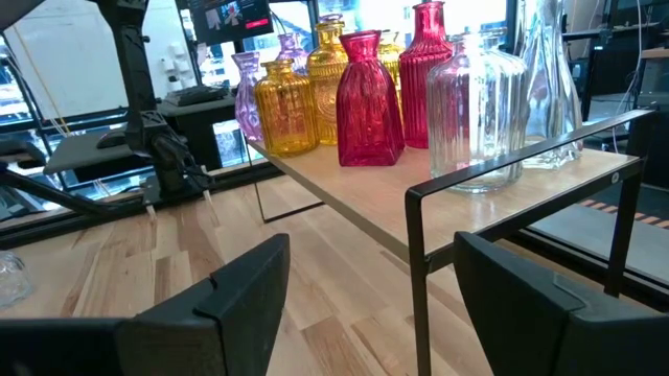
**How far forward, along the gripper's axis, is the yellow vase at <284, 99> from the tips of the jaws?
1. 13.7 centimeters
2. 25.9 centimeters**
2

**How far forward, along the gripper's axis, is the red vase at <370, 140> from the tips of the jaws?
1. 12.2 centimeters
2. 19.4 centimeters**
2

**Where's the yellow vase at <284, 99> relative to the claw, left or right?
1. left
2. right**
1

